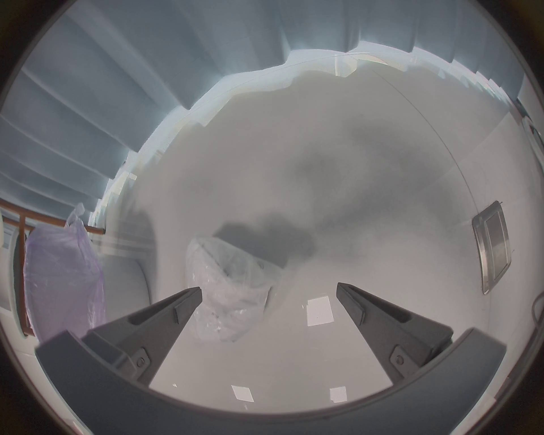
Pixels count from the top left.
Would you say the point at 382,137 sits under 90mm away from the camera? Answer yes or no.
no
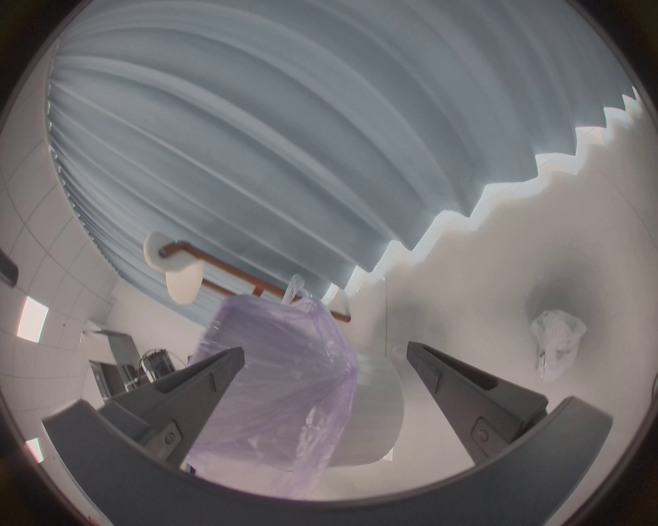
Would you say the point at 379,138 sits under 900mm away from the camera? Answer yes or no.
yes
